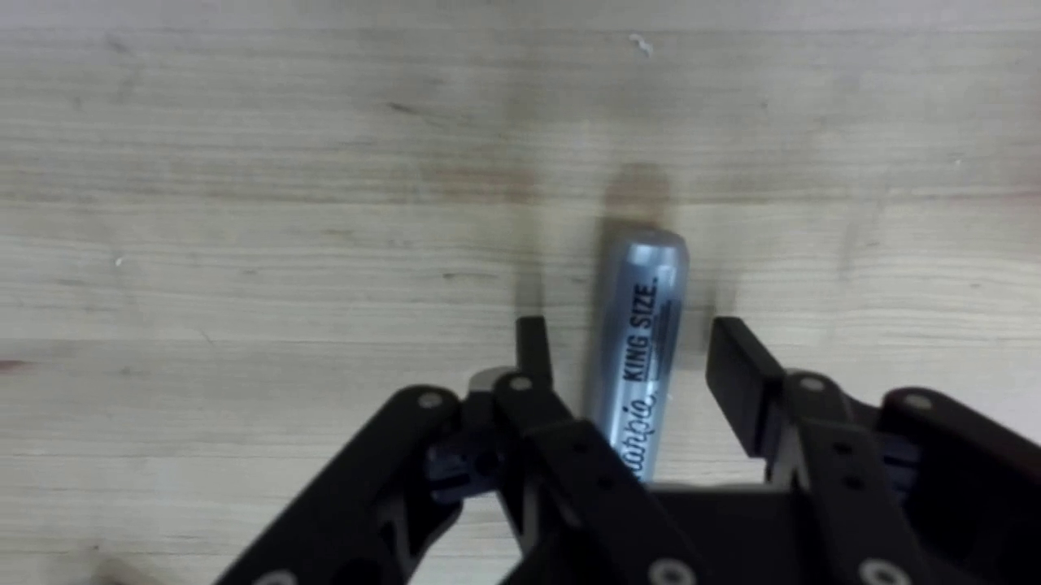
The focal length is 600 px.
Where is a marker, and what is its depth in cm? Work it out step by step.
Location: (648, 258)
Endpoints: (595, 346), (673, 358)
Size in the image = √((673 - 595)² + (358 - 346)²) = 79 px
Actual size ≈ 2.1 cm
Depth = focal length × actual size / size in the image = 600 × 2.1 / 79 = 15.9 cm
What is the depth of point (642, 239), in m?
0.15
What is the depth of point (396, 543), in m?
0.10
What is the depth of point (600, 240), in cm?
16.3
